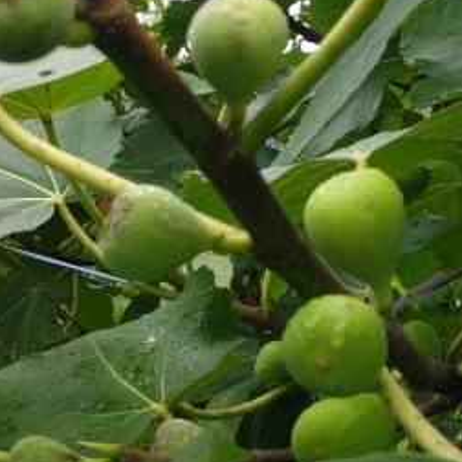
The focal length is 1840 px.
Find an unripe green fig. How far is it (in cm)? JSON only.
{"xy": [358, 224], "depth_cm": 57.2}
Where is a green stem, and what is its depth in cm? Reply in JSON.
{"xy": [325, 54], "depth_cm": 49.5}
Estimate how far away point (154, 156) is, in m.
1.056
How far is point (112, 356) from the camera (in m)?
0.696
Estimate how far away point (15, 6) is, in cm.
45.4
